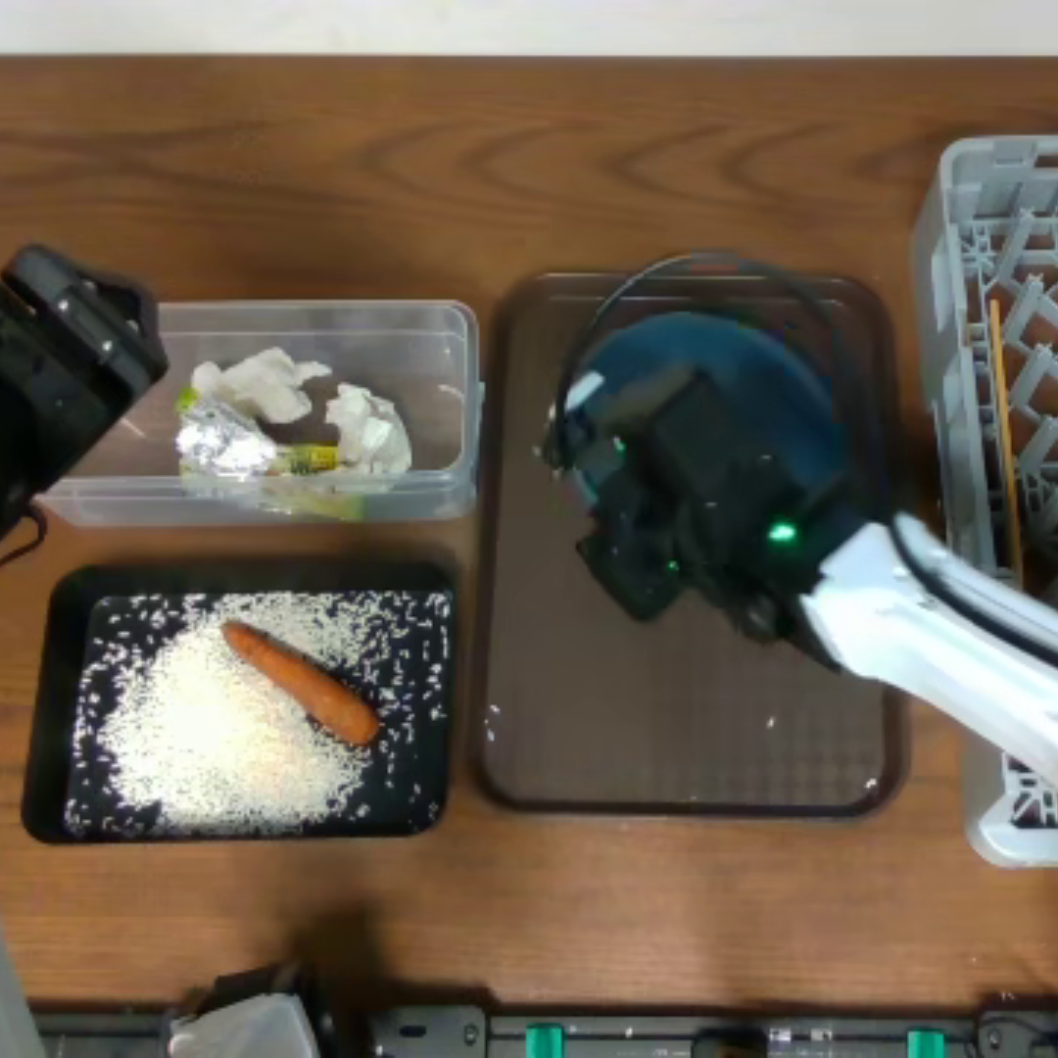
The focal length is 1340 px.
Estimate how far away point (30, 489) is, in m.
0.52
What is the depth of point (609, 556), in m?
0.77
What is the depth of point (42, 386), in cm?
49.3
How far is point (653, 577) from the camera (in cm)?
78.2
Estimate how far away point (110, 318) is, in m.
0.51
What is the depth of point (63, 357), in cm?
49.0
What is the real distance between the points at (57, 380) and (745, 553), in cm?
30.6
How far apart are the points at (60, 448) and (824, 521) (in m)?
0.33
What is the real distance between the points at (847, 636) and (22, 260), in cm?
36.5
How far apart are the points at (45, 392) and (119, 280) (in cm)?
7.7
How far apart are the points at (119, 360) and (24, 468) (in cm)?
5.3
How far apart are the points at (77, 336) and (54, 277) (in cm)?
2.3
